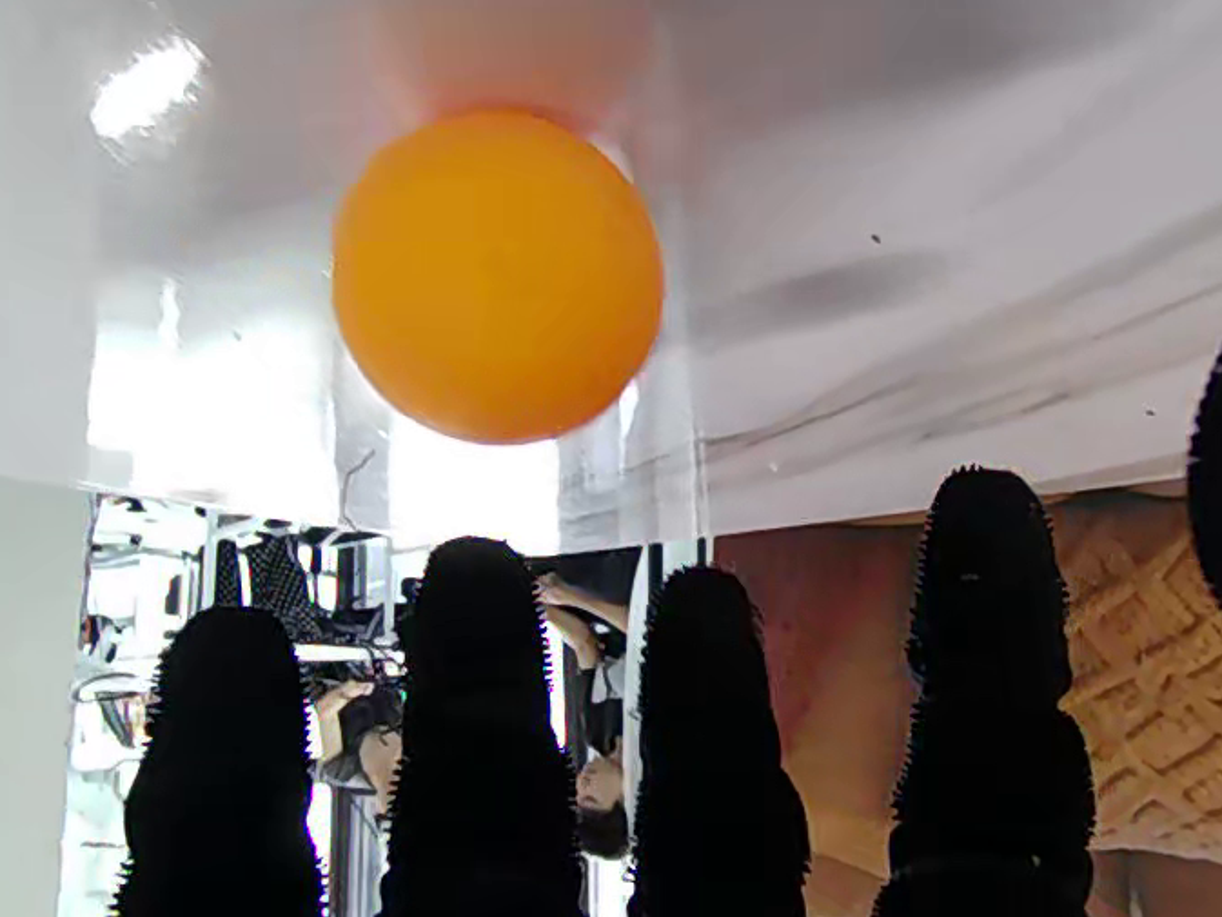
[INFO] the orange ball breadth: 3.7cm
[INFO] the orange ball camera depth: 10.6cm
